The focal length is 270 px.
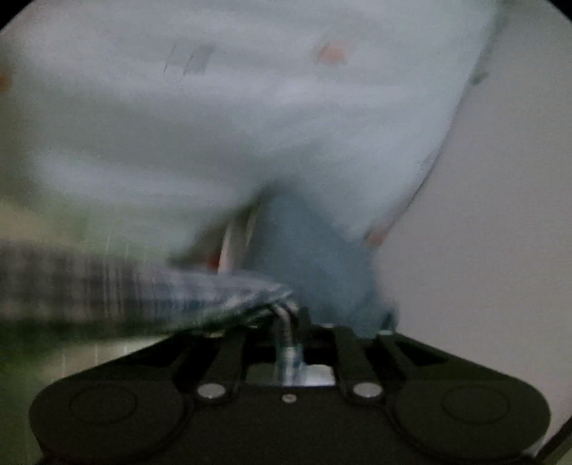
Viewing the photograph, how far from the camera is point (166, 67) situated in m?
0.245

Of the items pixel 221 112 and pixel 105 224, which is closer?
pixel 221 112

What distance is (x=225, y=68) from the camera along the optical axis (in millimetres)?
275

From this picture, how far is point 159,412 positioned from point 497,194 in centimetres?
59.0

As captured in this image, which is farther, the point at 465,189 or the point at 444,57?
the point at 465,189

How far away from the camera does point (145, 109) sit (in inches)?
10.81

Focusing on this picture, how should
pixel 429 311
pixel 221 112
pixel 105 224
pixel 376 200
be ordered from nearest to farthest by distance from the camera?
pixel 221 112
pixel 105 224
pixel 429 311
pixel 376 200

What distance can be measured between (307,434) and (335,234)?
420 millimetres

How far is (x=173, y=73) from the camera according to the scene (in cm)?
25.5

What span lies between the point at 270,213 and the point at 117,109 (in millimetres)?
270

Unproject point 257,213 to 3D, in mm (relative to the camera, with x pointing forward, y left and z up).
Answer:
(452, 58, 62)

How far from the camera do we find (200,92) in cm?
28.5

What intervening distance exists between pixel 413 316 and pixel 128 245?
0.538 meters

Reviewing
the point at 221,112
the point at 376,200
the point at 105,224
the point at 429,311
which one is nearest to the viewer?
the point at 221,112

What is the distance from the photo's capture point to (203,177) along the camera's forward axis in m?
0.392

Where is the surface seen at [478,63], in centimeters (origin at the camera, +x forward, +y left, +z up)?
(39.4, -44.1, 44.1)

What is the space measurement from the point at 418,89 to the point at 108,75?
512mm

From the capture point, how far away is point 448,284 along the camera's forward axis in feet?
1.456

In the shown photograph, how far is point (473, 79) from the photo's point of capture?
16.75 inches

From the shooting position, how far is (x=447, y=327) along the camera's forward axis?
16.29 inches

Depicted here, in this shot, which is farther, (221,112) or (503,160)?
(503,160)

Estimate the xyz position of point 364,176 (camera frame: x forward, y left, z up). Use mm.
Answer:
(482, -138, 140)

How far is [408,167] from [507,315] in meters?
0.358
